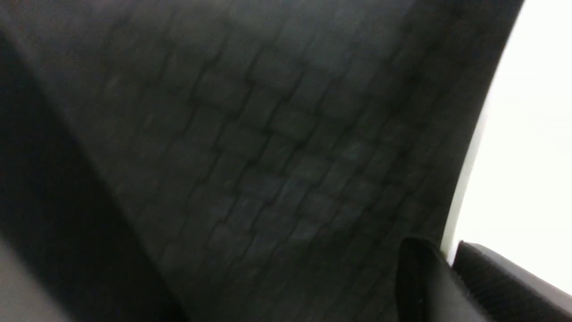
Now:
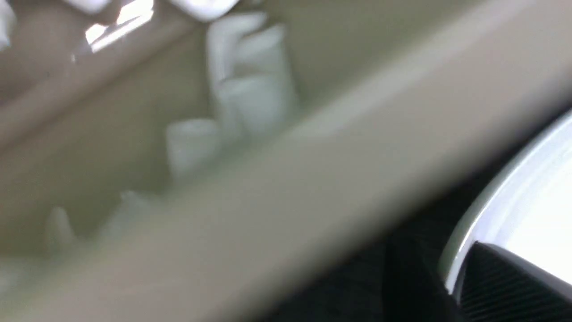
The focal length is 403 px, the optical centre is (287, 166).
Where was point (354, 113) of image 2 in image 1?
out of view
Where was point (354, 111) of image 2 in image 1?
out of view
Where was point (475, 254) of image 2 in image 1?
on the gripper
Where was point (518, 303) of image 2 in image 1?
on the gripper
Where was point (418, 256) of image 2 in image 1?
on the gripper
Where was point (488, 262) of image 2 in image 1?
on the gripper
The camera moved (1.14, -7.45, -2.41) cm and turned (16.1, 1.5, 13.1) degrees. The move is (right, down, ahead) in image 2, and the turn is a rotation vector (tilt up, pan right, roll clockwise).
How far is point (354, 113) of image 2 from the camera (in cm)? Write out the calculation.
Same point in image 1: out of view, so can't triangulate
Depth by eye ≈ 11.4 cm
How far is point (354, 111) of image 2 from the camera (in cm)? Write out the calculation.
Same point in image 1: out of view, so can't triangulate
Depth by eye ≈ 11.4 cm
